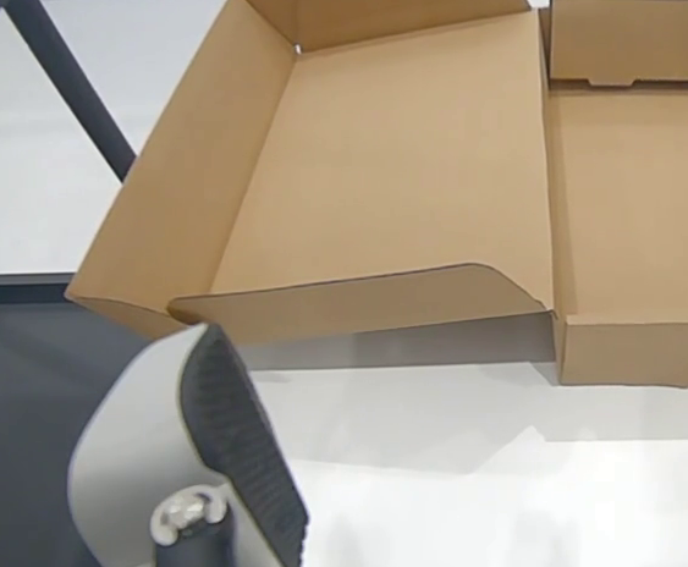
Query: i need the depth for the spot at x=340, y=14
(Unit: centimetres) Number only.
Result: 49.7
Query: Determine whether the spot at x=44, y=135 is positioned at a distance of less than 200 cm from the camera. (Y/N)
Result: Y
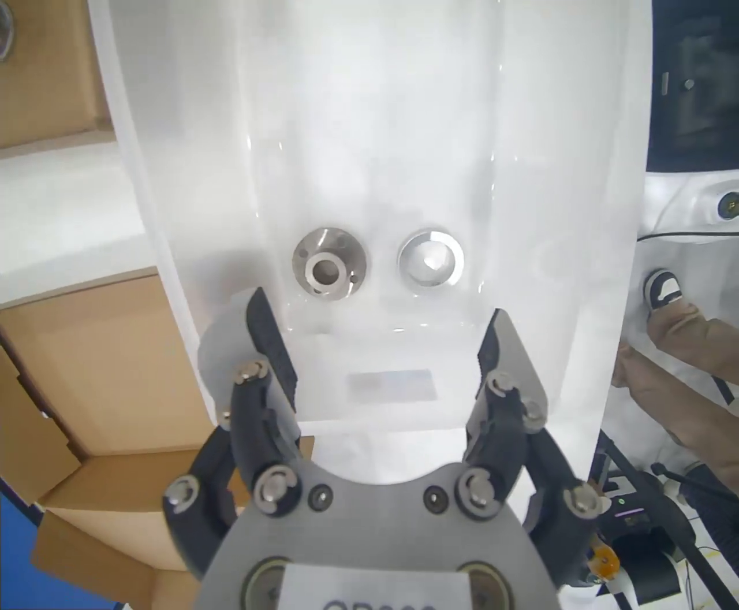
Query: i need the depth for the flanged metal hub seen at x=329, y=268
(Unit: centimetres) Number only.
Result: 20.2
Query: Determine whether the spot at x=451, y=480 is positioned at a distance of less than 3 cm from the camera. (Y/N)
Result: N
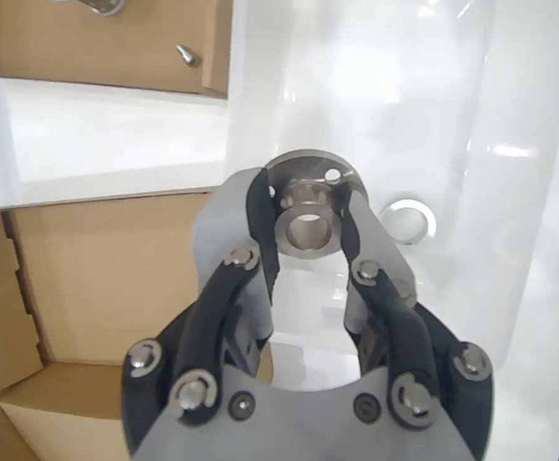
Query: i need the depth for the small screw seen at x=187, y=54
(Unit: centimetres) Number only.
Result: 24.8
Query: Determine whether the spot at x=207, y=40 is positioned at a distance of less than 8.1 cm from the camera. (Y/N)
Result: N
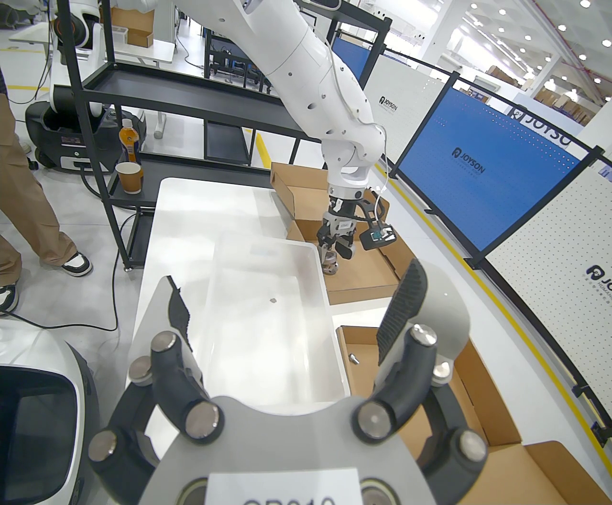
Query: i need the depth for the black rack seen at x=142, y=94
(Unit: centimetres) Number only.
Result: 61.7
Query: Determine whether the paper cup seen at x=130, y=178 is positioned at a distance of less than 180 cm from the camera. (Y/N)
Result: Y
